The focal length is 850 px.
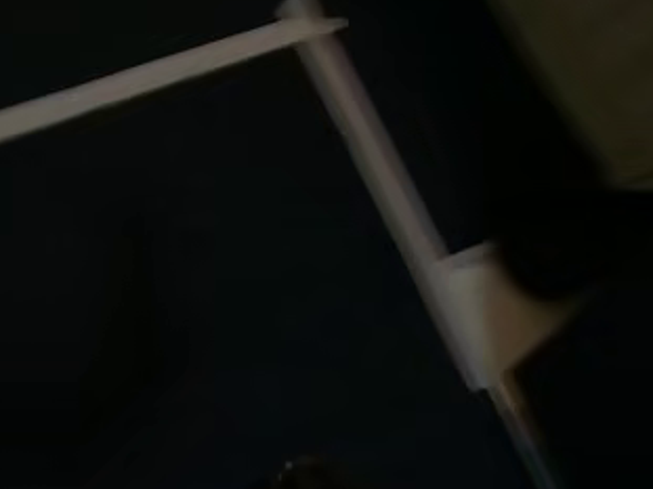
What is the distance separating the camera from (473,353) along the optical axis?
74.8cm

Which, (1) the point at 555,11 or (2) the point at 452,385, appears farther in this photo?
(1) the point at 555,11

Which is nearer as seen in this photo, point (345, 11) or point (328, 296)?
point (328, 296)

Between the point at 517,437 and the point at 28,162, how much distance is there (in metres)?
0.492

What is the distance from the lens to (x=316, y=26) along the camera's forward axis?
33.71 inches

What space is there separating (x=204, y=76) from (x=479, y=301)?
32.9cm

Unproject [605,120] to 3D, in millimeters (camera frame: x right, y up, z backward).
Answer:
(262, 115, -864)

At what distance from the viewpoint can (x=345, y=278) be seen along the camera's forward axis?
758mm

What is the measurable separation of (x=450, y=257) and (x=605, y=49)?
0.280m

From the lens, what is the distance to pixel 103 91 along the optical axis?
79.7 cm

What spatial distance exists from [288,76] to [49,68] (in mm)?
227

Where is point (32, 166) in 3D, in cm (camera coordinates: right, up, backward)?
(-26.8, 7.2, -75.9)

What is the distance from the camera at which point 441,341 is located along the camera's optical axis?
74.8cm

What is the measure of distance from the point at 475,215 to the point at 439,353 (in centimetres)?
13.9

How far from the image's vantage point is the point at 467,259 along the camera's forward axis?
78.5 cm

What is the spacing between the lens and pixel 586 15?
2.970 feet

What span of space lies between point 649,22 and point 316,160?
0.371 metres

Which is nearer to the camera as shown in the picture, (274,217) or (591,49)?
(274,217)

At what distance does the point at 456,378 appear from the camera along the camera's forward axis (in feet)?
2.413

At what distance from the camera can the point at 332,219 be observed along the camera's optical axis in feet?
2.559

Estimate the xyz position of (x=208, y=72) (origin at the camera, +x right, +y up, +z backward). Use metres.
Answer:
(-0.113, 0.163, -0.819)
